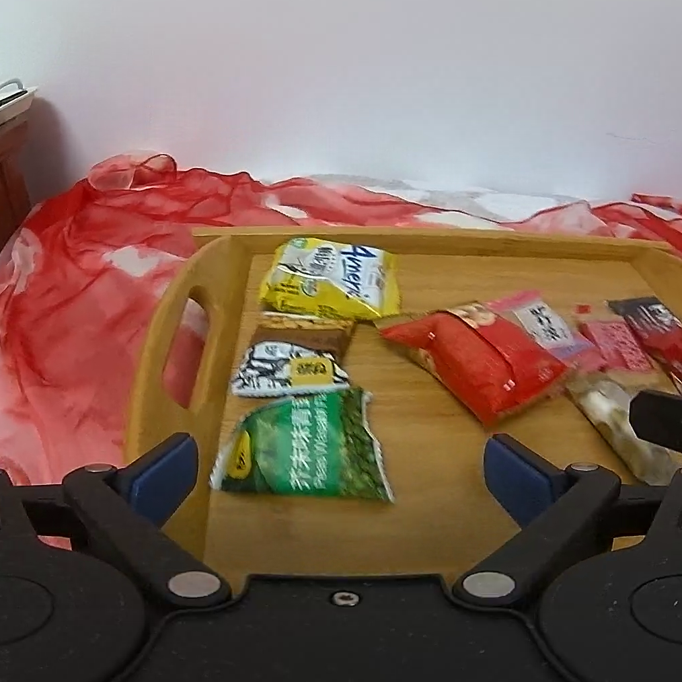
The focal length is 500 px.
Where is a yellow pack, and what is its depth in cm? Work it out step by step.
Position in the image: (331, 281)
Edges: (270, 272), (396, 287)
Apparent span = √((396 − 270)² + (287 − 272)²) = 127 px
Real span ≈ 7.6 cm
Depth = focal length × real span ÷ apparent span = 500 × 7.6 ÷ 127 = 29.9 cm
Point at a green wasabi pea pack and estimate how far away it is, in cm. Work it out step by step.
Position in the image: (305, 449)
Edges: (235, 435), (378, 444)
Apparent span = √((378 − 235)² + (444 − 435)²) = 143 px
Real span ≈ 6.0 cm
Depth = focal length × real span ÷ apparent span = 500 × 6.0 ÷ 143 = 21.0 cm
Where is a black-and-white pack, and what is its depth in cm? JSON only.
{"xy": [291, 368], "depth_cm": 23.3}
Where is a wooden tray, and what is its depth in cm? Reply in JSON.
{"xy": [227, 271], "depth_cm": 30.8}
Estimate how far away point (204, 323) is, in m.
0.292
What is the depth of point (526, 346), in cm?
22.1
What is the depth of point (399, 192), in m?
0.488
